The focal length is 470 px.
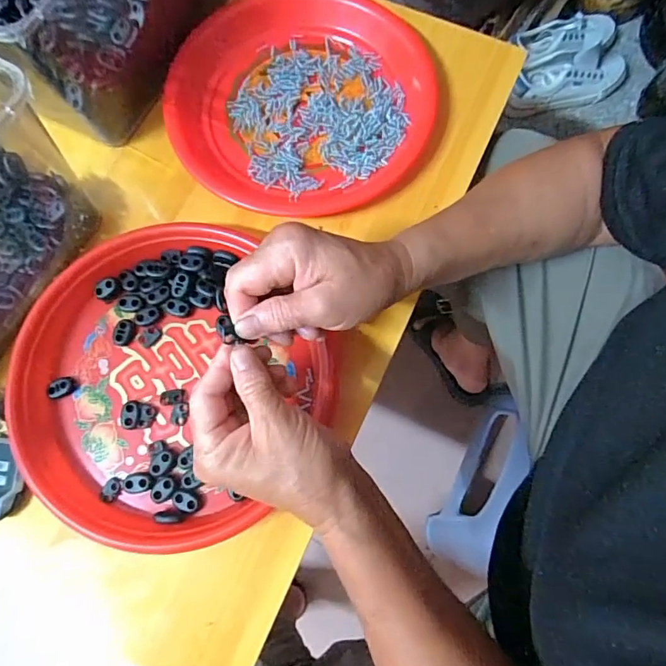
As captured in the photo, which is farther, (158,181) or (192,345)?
(158,181)

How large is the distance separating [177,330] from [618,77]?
99.3 centimetres

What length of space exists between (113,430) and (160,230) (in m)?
0.162

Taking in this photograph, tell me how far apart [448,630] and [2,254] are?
43.1 centimetres

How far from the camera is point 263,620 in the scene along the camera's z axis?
0.333m

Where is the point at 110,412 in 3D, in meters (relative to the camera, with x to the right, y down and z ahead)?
(-0.173, 0.061, 0.371)

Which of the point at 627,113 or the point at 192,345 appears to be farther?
the point at 627,113

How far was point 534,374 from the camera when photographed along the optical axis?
433 millimetres

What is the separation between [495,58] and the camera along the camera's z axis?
0.444 metres

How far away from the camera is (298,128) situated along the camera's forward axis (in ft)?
1.396

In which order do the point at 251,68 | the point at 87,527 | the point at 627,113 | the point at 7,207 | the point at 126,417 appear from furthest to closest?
1. the point at 627,113
2. the point at 251,68
3. the point at 7,207
4. the point at 126,417
5. the point at 87,527

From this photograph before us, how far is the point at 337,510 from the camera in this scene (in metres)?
0.259

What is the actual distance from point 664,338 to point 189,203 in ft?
1.238

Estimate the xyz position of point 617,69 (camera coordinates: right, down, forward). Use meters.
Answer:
(0.548, -0.507, 0.906)

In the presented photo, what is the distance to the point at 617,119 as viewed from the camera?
942 mm

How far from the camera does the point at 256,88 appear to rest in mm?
442

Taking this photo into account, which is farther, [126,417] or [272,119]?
[272,119]

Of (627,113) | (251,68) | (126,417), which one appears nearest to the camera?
(126,417)

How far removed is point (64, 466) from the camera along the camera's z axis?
353 mm

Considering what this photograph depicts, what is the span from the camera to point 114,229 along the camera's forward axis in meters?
0.420

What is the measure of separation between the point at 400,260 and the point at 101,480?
0.272m

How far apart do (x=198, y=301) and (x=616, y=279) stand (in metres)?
0.351

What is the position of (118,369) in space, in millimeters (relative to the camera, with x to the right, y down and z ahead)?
(-170, 29, 379)
